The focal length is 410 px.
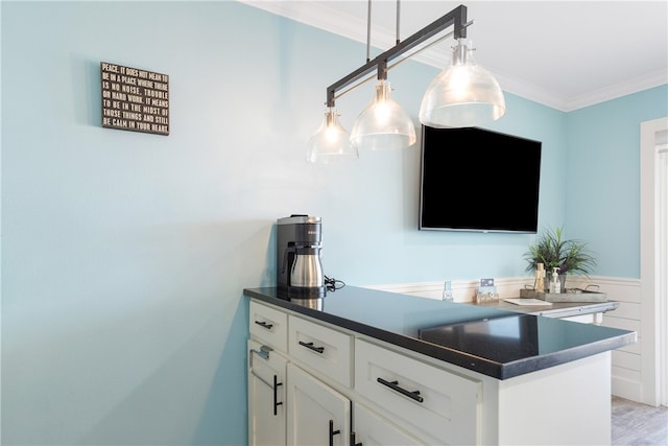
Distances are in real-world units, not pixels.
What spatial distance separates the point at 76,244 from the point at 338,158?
115 centimetres

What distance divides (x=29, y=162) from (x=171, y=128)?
22.1 inches

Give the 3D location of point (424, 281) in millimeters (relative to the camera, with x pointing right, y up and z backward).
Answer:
(592, -383, -2703)

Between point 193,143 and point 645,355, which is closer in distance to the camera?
point 193,143

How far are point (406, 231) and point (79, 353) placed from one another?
1.84m

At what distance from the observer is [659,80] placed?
10.1ft

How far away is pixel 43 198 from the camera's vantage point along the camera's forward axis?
5.33 feet

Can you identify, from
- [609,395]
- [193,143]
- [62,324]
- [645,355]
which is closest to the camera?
[609,395]

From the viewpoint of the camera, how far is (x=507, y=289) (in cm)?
318

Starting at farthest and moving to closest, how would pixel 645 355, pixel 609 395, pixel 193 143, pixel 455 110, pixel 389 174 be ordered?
pixel 645 355
pixel 389 174
pixel 193 143
pixel 455 110
pixel 609 395

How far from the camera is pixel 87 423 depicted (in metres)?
1.70

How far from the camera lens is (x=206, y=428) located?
196cm

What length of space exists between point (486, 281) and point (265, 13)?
2.25 metres

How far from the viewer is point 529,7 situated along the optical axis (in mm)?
2232

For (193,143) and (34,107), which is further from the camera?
(193,143)

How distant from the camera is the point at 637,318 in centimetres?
317

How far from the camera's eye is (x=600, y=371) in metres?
1.04

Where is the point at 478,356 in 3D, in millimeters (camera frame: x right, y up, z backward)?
(302, -279, -862)

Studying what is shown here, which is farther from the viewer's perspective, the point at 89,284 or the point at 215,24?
the point at 215,24

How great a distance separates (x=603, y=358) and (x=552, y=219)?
2.80 meters

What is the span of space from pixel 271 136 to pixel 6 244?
1.22 metres

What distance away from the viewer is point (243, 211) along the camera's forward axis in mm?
2068

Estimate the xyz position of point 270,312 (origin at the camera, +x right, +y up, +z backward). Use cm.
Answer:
(-28, -39, -180)
